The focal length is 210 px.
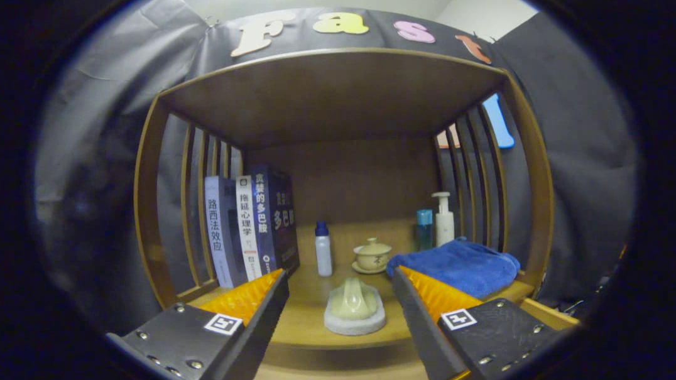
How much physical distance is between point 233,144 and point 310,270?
16.08 inches

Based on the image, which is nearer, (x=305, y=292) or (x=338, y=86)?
(x=338, y=86)

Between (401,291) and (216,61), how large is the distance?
3.186ft

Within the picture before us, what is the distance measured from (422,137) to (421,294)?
0.540 metres

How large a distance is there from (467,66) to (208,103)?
1.368 ft

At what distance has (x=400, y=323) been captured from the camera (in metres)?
0.197

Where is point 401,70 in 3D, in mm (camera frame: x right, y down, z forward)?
(91, -201, 240)

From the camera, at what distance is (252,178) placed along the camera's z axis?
1.204ft

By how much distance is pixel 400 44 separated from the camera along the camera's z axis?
602 millimetres

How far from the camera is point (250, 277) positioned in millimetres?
346

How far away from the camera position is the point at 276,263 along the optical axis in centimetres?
34.7

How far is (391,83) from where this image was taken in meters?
0.279

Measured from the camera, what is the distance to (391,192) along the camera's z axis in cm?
52.9

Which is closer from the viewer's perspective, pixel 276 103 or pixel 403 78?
pixel 403 78

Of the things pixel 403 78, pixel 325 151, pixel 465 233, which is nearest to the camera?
pixel 403 78

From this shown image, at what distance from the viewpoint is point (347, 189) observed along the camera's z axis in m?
0.532

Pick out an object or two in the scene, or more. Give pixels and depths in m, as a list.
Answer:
- lidded cup [372,255]: 0.392 m
- pale ornament [354,307]: 0.204 m
- folded blue towel [462,267]: 0.236 m
- small bottle [323,249]: 0.402 m

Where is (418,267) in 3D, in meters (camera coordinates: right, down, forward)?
(0.120, 0.132, 0.270)
